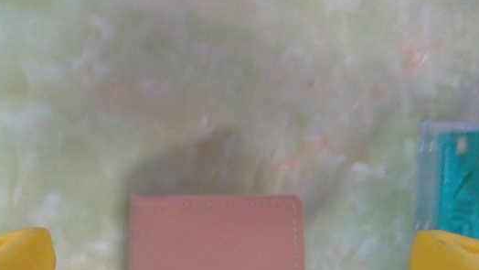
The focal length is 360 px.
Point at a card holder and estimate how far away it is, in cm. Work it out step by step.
Position in the image: (218, 261)
Edges: (129, 263), (303, 263)
Size in pixels = 303 - 129 = 174 px
True size ≈ 7.0 cm
Distance = focal length · true size / size in pixels = 360 · 7.0 / 174 = 14.5 cm
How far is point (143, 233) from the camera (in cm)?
14.5
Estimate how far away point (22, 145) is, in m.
0.15
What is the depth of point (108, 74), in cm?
16.6
